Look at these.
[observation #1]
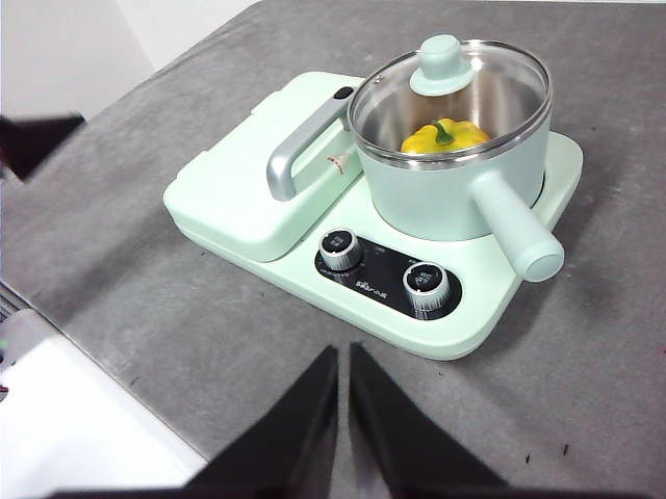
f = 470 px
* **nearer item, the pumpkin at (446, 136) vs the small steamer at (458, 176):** The small steamer.
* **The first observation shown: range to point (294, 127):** 0.496 m.
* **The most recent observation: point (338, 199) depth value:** 0.460 m.
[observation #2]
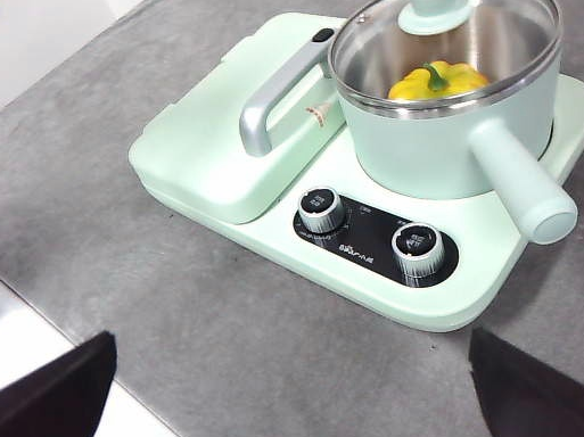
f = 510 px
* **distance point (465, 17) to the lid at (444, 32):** 0.019 m.
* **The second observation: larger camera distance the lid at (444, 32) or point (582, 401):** The lid at (444, 32).
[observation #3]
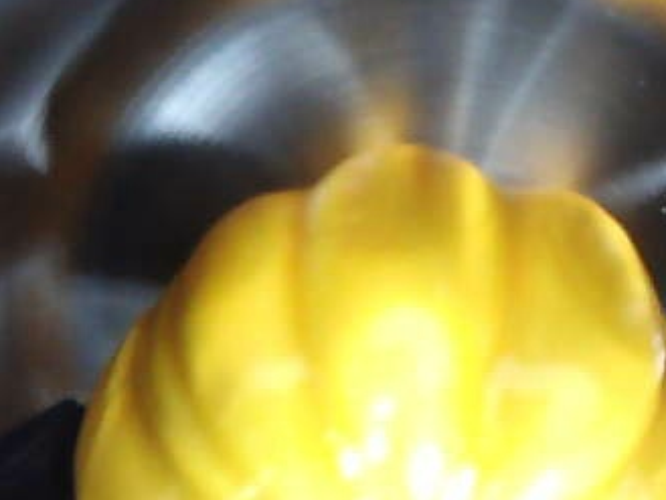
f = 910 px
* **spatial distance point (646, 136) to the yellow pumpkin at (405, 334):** 0.071 m.
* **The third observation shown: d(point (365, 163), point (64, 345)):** 0.070 m.
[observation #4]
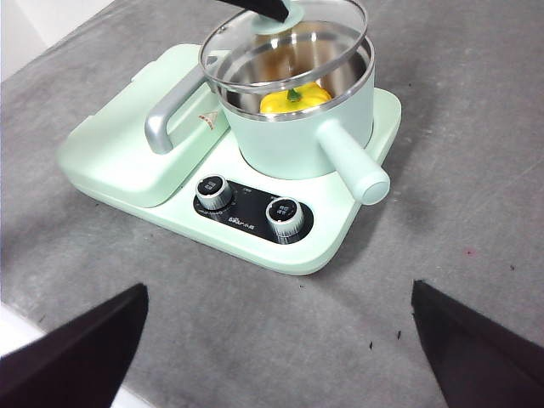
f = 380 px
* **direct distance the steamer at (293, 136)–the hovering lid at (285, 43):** 0.083 m.
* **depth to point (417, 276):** 0.362 m.
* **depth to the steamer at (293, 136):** 0.347 m.
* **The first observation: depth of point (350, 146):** 0.460 m.
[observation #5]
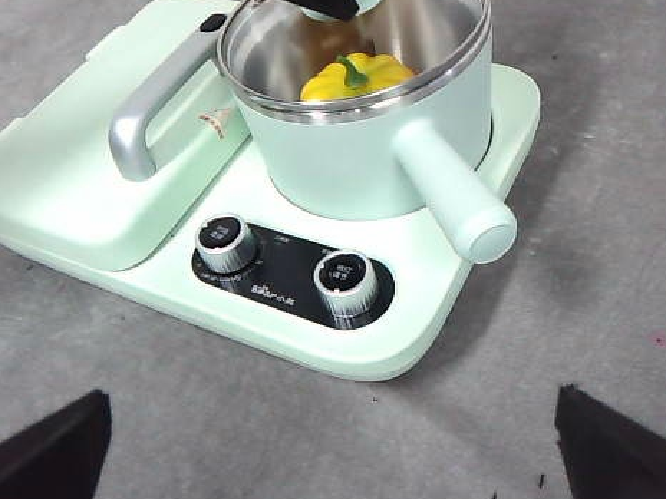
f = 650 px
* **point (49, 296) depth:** 0.489 m.
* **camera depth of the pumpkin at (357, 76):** 0.394 m.
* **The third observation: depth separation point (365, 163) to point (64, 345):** 0.046 m.
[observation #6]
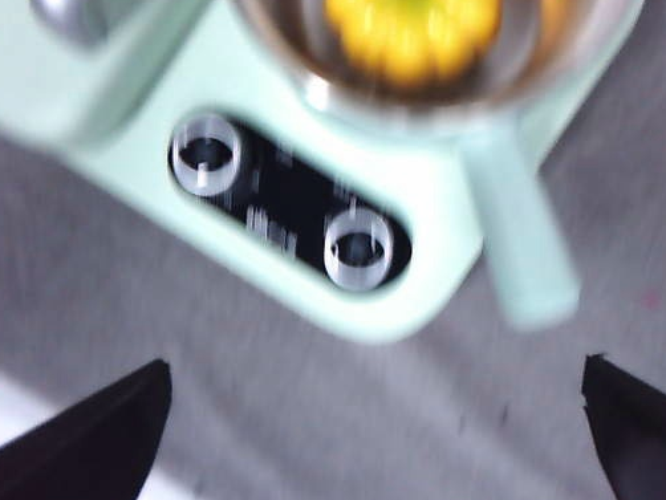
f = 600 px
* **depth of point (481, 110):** 0.207 m.
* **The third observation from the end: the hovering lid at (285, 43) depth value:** 0.346 m.
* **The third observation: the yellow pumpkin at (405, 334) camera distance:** 0.088 m.
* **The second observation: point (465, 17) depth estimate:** 0.343 m.
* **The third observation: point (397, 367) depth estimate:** 0.087 m.
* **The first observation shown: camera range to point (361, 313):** 0.367 m.
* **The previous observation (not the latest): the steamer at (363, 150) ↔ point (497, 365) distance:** 0.148 m.
